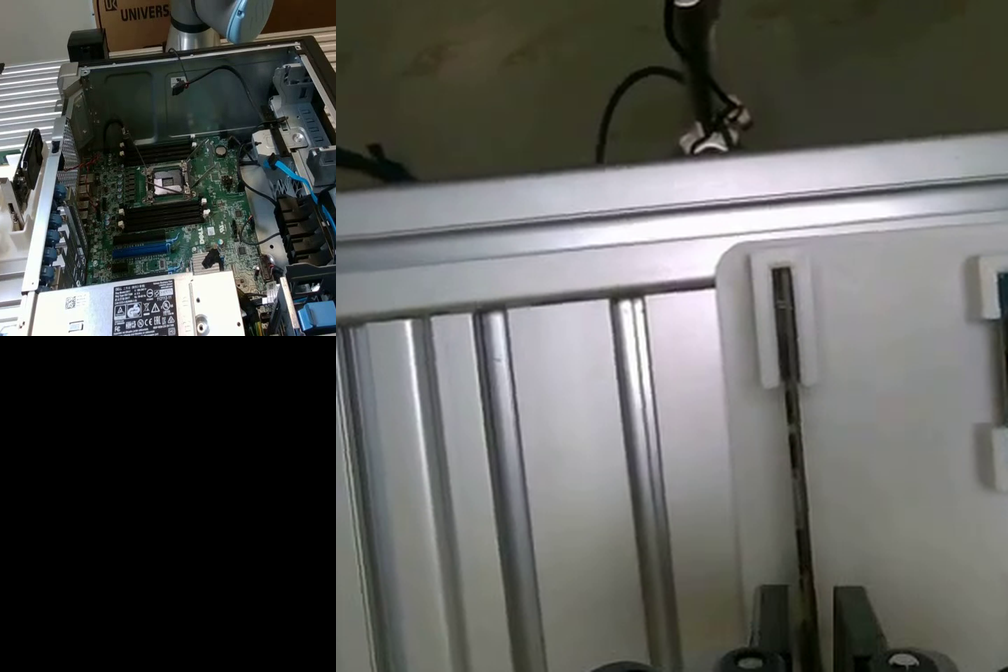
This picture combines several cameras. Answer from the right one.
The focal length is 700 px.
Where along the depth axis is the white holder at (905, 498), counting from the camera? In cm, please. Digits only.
19.2
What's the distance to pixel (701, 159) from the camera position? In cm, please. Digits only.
20.6
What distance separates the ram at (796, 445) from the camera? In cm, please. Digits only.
18.5
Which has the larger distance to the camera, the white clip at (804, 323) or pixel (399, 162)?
pixel (399, 162)
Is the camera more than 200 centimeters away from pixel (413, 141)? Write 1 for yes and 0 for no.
0
